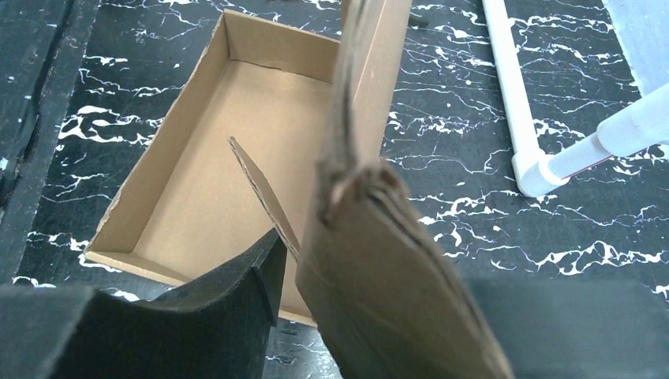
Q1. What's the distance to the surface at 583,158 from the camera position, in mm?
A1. roughly 297 mm

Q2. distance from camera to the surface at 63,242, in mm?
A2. roughly 298 mm

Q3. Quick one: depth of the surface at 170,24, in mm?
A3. roughly 396 mm

